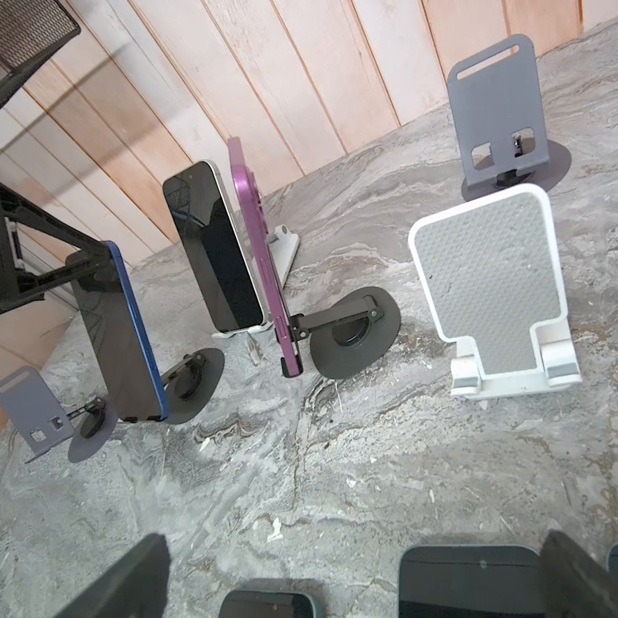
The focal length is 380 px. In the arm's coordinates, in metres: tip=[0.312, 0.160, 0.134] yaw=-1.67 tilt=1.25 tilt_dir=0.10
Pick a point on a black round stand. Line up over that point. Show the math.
Black round stand: pixel (355, 341)
Going straight down, the gripper lands at: (478, 617)
Error right in the picture ≈ -0.060 m
Error up in the picture ≈ 0.179 m
Picture right, in the arm's axes = (cos(yaw), sin(yaw)) = (cos(-1.67), sin(-1.67)) = (-0.099, -0.995)
Picture up, in the arm's axes = (-sin(yaw), cos(yaw)) = (0.995, -0.099)
Move = error right * picture right + error up * picture up = -0.060 * (-0.099, -0.995) + 0.179 * (0.995, -0.099) = (0.184, 0.042) m
Goal = tip + move = (0.312, 0.160) + (0.184, 0.042) = (0.496, 0.202) m
Distance to move = sqrt(0.184^2 + 0.042^2) = 0.189 m
Lined up before moving (within 0.02 m)? 0.189 >= 0.02, so no
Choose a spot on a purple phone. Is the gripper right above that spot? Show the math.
Purple phone: pixel (263, 254)
Going straight down, the gripper lands at: (478, 617)
Error right in the picture ≈ -0.059 m
Error up in the picture ≈ 0.155 m
Picture right, in the arm's axes = (cos(yaw), sin(yaw)) = (cos(-1.67), sin(-1.67)) = (-0.099, -0.995)
Picture up, in the arm's axes = (-sin(yaw), cos(yaw)) = (0.995, -0.099)
Move = error right * picture right + error up * picture up = -0.059 * (-0.099, -0.995) + 0.155 * (0.995, -0.099) = (0.160, 0.043) m
Goal = tip + move = (0.312, 0.160) + (0.160, 0.043) = (0.472, 0.203) m
Distance to move = sqrt(0.160^2 + 0.043^2) = 0.166 m
Lined up (within 0.02 m)? 0.166 >= 0.02, so no
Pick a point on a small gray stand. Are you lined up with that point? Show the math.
Small gray stand: pixel (33, 408)
Going straight down, the gripper lands at: (478, 617)
Error right in the picture ≈ -0.402 m
Error up in the picture ≈ 0.189 m
Picture right, in the arm's axes = (cos(yaw), sin(yaw)) = (cos(-1.67), sin(-1.67)) = (-0.099, -0.995)
Picture up, in the arm's axes = (-sin(yaw), cos(yaw)) = (0.995, -0.099)
Move = error right * picture right + error up * picture up = -0.402 * (-0.099, -0.995) + 0.189 * (0.995, -0.099) = (0.228, 0.381) m
Goal = tip + move = (0.312, 0.160) + (0.228, 0.381) = (0.540, 0.541) m
Distance to move = sqrt(0.228^2 + 0.381^2) = 0.444 m
Lined up (within 0.02 m)? 0.444 >= 0.02, so no
